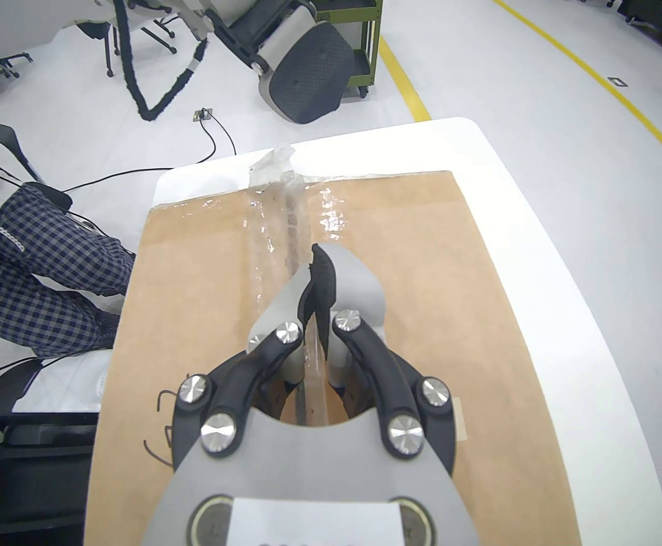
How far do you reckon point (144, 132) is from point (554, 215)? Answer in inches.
roughly 84.9 in
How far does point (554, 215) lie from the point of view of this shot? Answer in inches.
roughly 40.4 in
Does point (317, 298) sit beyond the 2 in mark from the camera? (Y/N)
Y
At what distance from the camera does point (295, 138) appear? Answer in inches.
roughly 50.1 in
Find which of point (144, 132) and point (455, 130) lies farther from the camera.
point (144, 132)
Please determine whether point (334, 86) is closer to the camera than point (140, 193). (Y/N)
Y
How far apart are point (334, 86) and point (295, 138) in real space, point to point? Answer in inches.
roughly 49.2 in
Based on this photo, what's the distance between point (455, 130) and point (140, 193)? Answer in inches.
roughly 53.2 in
